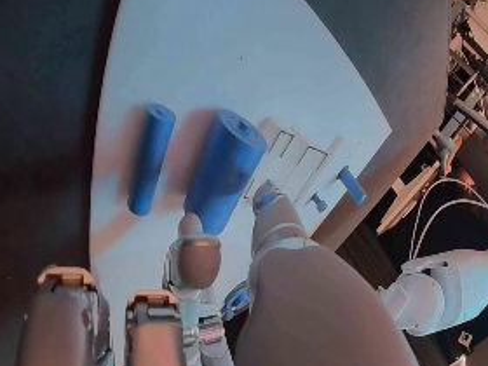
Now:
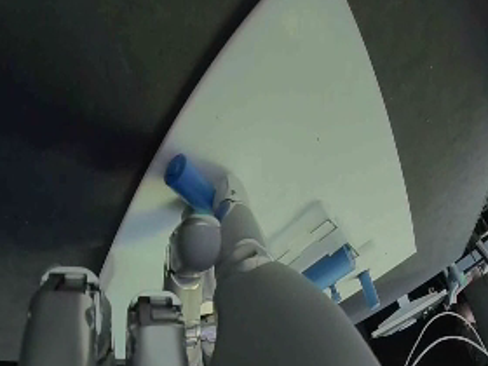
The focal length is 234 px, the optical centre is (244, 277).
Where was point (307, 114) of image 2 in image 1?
[220, 39]
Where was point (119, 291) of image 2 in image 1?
[111, 292]
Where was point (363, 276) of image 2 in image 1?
[343, 175]
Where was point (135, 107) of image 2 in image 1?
[58, 122]
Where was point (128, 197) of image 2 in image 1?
[85, 204]
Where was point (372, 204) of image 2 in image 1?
[325, 98]
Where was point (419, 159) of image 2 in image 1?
[359, 34]
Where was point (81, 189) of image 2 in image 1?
[42, 220]
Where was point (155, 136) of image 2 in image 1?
[87, 137]
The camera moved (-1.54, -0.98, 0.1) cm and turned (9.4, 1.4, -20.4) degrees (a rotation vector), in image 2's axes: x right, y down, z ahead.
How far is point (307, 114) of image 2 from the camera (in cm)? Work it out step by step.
Same point in image 1: (220, 39)
Lens distortion: too large to triangulate
Estimated depth ≈ 10.4 cm
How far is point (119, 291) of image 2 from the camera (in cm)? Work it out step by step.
Same point in image 1: (111, 292)
Lens distortion: too large to triangulate
Estimated depth ≈ 17.7 cm
